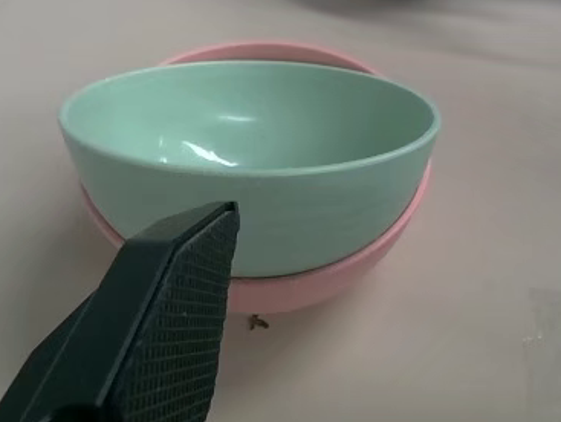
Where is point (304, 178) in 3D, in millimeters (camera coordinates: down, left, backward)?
(-9, -7, -169)

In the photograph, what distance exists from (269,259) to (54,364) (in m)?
0.125

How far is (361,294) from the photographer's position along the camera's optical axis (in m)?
0.256

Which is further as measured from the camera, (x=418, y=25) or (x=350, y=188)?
(x=418, y=25)

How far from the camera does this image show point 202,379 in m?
0.086

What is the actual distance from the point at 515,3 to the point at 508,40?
0.162 feet

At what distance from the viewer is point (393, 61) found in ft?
1.189

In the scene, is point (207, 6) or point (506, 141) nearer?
point (506, 141)

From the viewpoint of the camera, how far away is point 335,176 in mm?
172

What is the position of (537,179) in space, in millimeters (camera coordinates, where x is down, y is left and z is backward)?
(-16, -132, -298)

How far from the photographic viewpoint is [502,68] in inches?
14.15

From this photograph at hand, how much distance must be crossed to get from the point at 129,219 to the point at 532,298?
16.9 cm

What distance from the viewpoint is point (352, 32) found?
0.384 meters

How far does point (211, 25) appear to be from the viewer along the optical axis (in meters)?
0.389

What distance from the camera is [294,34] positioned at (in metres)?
0.383

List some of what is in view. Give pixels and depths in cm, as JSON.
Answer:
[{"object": "pink bowl", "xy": [334, 277], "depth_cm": 20.5}, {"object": "green bowl", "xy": [248, 155], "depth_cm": 27.6}]

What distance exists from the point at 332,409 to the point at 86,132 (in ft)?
0.432

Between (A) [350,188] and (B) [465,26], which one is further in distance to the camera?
(B) [465,26]
